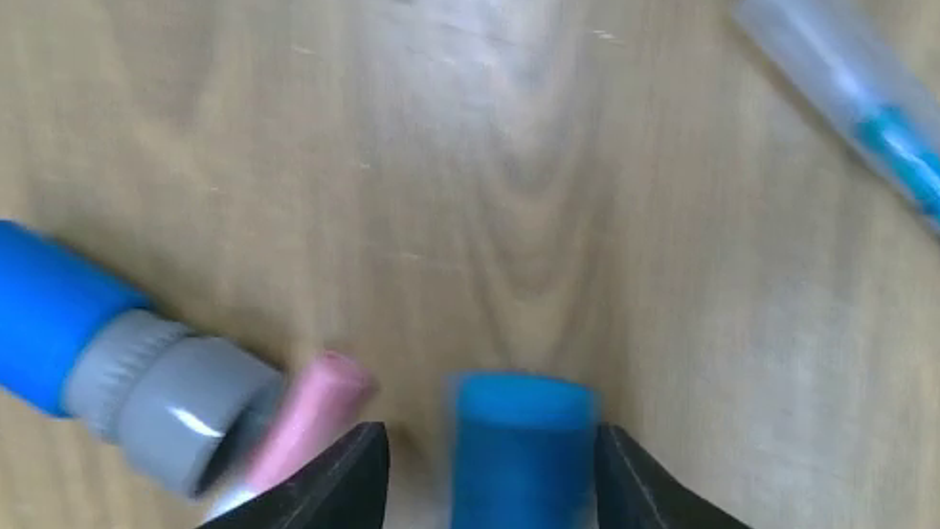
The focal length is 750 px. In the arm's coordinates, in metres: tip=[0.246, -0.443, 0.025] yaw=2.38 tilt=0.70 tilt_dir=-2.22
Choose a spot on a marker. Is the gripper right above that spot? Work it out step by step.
Marker: at (523, 457)
Where the gripper would land: (489, 441)
Error right in the image ≈ 0.008 m
Error up in the image ≈ 0.002 m
Image right, in the arm's axes = (cos(yaw), sin(yaw)) = (cos(2.38), sin(2.38)) = (-0.724, 0.690)
Image up, in the arm's axes = (-sin(yaw), cos(yaw)) = (-0.690, -0.724)
Move = error right · image right + error up · image up = 0.008 · (-0.724, 0.690) + 0.002 · (-0.690, -0.724) = (-0.007, 0.004) m
Target = tip + move = (0.246, -0.443) + (-0.007, 0.004) = (0.239, -0.439) m
Distance to move = √((-0.007)² + 0.004²) = 0.008 m
Lined up (within 0.02 m)? 0.008 < 0.02, so yes
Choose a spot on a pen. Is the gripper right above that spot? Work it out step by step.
Pen: at (795, 12)
Where the gripper would land: (489, 441)
Error right in the image ≈ 0.054 m
Error up in the image ≈ 0.079 m
Image right, in the arm's axes = (cos(yaw), sin(yaw)) = (cos(2.38), sin(2.38)) = (-0.724, 0.690)
Image up, in the arm's axes = (-sin(yaw), cos(yaw)) = (-0.690, -0.724)
Move = error right · image right + error up · image up = 0.054 · (-0.724, 0.690) + 0.079 · (-0.690, -0.724) = (-0.094, -0.020) m
Target = tip + move = (0.246, -0.443) + (-0.094, -0.020) = (0.152, -0.463) m
Distance to move = √((-0.094)² + (-0.020)²) = 0.096 m
Lined up (within 0.02 m)? 0.096 ≥ 0.02, so no
